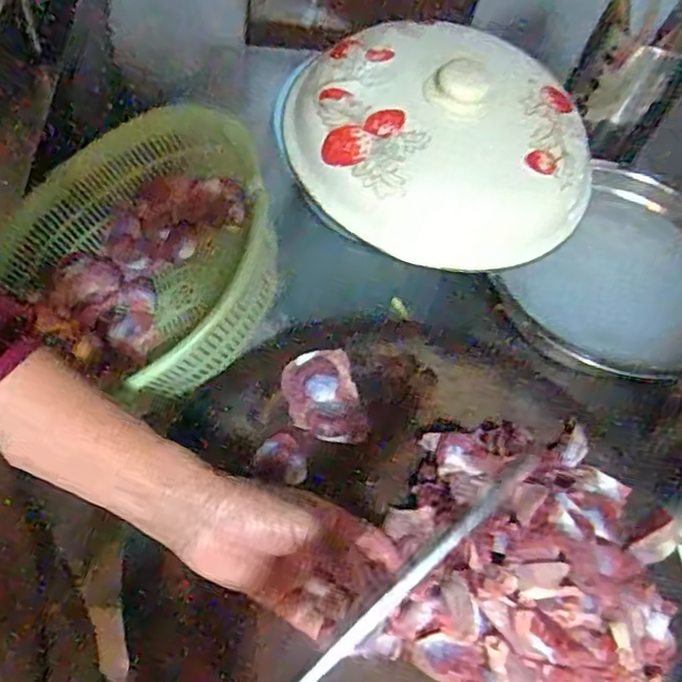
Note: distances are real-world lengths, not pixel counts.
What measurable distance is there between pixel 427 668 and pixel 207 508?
0.18 meters

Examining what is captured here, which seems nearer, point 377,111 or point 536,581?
point 536,581

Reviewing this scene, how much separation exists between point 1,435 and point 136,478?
0.251 feet

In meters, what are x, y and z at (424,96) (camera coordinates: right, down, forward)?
(0.064, -0.199, 0.566)

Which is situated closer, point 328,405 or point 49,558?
point 49,558

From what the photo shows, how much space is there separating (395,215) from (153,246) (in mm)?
227

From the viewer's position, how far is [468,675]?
0.42m

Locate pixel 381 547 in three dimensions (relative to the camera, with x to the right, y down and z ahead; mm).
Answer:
(24, 131, 426)

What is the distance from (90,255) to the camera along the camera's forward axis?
0.61 meters

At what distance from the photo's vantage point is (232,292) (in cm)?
45.3

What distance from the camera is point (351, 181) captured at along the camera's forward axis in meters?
0.55

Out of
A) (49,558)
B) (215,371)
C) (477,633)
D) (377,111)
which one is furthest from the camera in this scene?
(377,111)

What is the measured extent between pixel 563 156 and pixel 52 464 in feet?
1.55

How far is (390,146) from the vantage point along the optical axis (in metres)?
0.55

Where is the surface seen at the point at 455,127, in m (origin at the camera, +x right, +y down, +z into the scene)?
(0.088, -0.170, 0.557)

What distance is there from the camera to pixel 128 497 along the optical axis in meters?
0.37

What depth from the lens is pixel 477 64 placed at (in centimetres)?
58.6

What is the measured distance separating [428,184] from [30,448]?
1.164ft

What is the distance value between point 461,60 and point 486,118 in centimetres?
6.5

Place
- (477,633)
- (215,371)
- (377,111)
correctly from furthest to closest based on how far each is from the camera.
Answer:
(377,111), (215,371), (477,633)

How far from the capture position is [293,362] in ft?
1.71

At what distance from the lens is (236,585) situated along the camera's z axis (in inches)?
15.42

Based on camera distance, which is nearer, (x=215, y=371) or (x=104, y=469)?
(x=104, y=469)
